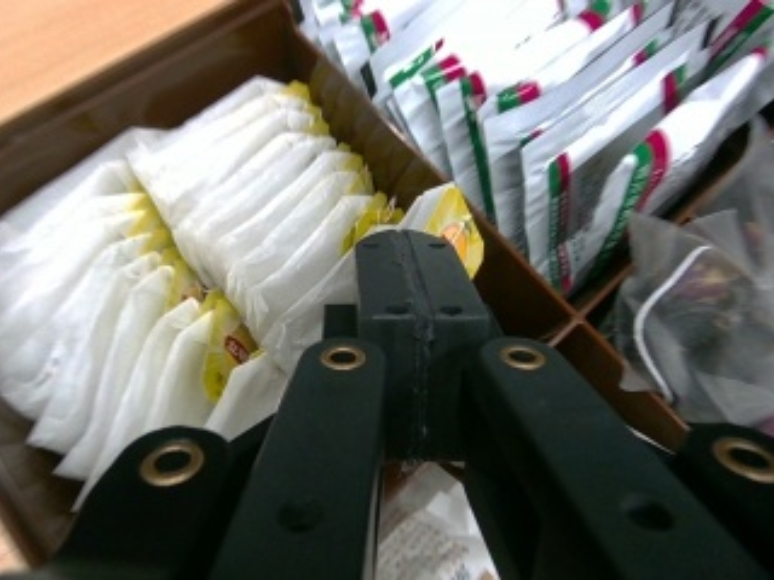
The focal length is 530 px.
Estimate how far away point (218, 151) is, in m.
0.15
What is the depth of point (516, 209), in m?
0.16
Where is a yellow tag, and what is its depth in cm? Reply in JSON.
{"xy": [233, 344], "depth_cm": 14.8}
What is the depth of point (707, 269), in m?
0.12
